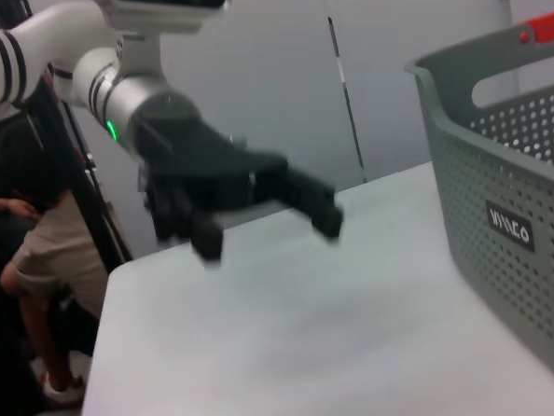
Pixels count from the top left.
[request] Please tell me the depth of pixel 269,50 as seen from the camera.
[reply] 31.9 inches
[request] What distance separates the bin from the camera?
[reply] 14.3 inches
